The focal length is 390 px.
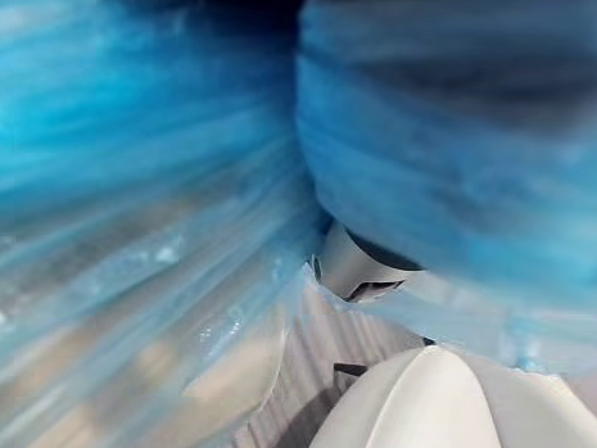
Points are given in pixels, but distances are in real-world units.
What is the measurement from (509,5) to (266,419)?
34.42 inches

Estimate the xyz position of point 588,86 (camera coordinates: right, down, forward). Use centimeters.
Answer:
(5.1, -2.4, 6.2)

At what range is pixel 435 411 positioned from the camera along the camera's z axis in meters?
0.64

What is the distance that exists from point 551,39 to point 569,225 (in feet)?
0.17

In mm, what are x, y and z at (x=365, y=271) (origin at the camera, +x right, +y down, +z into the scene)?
(19, 14, 112)

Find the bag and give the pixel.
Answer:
[126, 213]

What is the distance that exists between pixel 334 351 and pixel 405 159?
99.9 cm

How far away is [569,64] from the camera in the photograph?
2.35 inches

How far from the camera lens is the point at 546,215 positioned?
0.287 ft

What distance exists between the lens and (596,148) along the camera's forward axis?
0.07m

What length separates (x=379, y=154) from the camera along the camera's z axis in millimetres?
99

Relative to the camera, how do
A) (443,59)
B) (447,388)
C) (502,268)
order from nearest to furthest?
(443,59) → (502,268) → (447,388)

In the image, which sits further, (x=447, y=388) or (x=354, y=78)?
(x=447, y=388)

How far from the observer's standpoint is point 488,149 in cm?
8.1

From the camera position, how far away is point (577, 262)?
0.306 feet

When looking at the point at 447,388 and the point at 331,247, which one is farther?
the point at 447,388

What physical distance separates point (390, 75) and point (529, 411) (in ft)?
3.30

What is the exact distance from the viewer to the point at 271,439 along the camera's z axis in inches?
31.64
